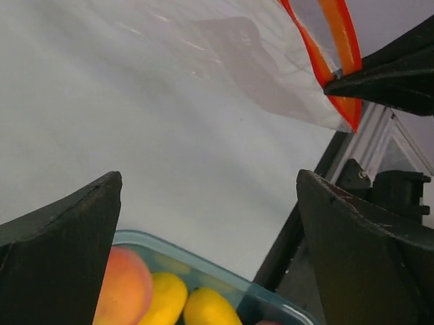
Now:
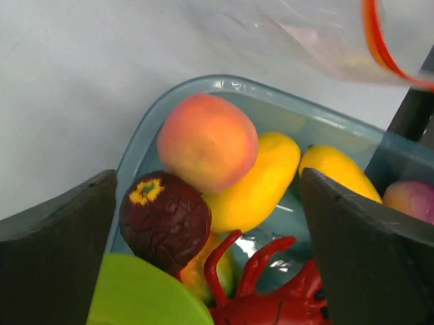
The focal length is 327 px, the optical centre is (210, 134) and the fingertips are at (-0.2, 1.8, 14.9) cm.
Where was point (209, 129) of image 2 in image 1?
[113, 287]
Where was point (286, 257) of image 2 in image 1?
out of view
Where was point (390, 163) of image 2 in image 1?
[256, 305]
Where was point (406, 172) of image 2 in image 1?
[267, 313]
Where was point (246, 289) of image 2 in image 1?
out of view
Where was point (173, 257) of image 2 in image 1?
out of view
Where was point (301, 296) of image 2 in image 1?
out of view
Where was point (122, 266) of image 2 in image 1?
out of view
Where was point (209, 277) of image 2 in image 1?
out of view
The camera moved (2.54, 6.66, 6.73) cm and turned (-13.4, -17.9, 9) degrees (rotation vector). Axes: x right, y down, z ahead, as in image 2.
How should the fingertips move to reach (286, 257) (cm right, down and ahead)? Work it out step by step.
In image 1: out of view, so can't triangulate
Depth ≈ 33.0 cm
Right of the camera ≈ 7.8 cm
Down from the camera ≈ 12.6 cm
From the fingertips = (right, down, depth) - fingertips = (7.8, 12.6, 33.0) - (-0.2, 1.8, 14.9) = (8.0, 10.8, 18.1) cm
Between the fingers? no
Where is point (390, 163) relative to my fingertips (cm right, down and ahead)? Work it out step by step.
In image 1: (256, 305)
Lens distortion: small
Corrected for the turn = (256, 305) rotated by (13.4, 17.9, -9) degrees = (381, 212)
Parallax in y = 212 - 163 = 49 px
Pixels from centre = 212 - 134 = 78 px
Depth = (focal length × move down - pixels from centre × move ahead) / parallax = (327 × 6.66 - 78 × 6.73) / 49 = (2177.82 - 524.94) / 49 = 1652.88 / 49 = 33.7 cm
Right of the camera ≈ 18.8 cm
Down from the camera ≈ 3.1 cm
From the fingertips = (right, down, depth) - fingertips = (18.8, 3.1, 33.7) - (-0.2, 1.8, 14.9) = (19.0, 1.3, 18.8) cm
Between the fingers? no
